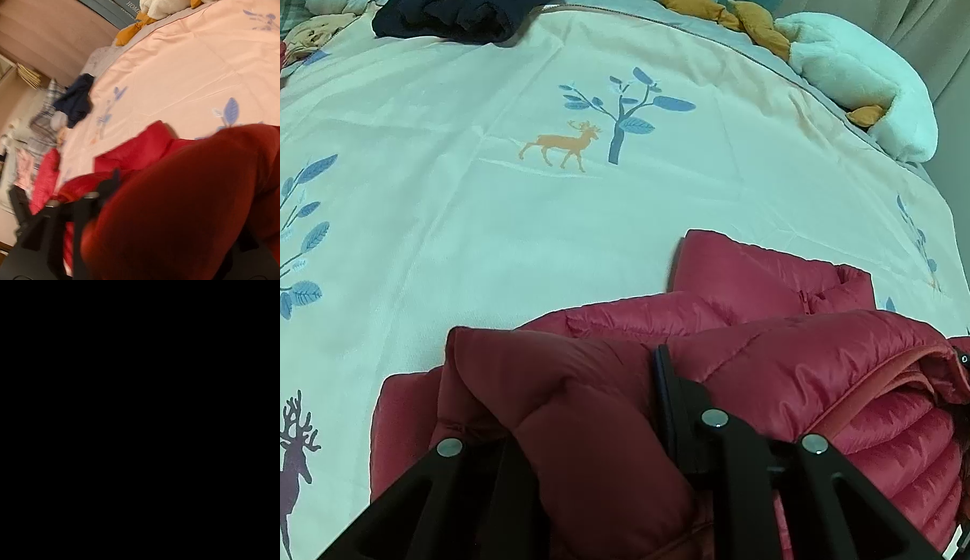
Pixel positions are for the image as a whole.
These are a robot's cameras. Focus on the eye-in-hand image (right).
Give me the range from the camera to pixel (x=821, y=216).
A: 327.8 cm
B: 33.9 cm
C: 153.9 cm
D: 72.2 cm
B: 33.9 cm
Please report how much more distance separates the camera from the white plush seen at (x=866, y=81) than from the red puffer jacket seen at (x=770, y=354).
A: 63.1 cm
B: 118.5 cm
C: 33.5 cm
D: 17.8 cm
C: 33.5 cm
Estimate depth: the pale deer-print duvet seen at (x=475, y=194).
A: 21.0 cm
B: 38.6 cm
A: 21.0 cm
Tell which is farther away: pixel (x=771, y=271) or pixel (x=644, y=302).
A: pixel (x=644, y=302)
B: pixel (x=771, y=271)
B: pixel (x=771, y=271)
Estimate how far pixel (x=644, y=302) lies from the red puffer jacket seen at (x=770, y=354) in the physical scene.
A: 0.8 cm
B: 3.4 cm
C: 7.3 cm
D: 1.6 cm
C: 7.3 cm
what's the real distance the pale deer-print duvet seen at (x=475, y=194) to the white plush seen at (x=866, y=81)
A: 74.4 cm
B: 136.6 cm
A: 74.4 cm
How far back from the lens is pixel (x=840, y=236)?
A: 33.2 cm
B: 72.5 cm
A: 33.2 cm
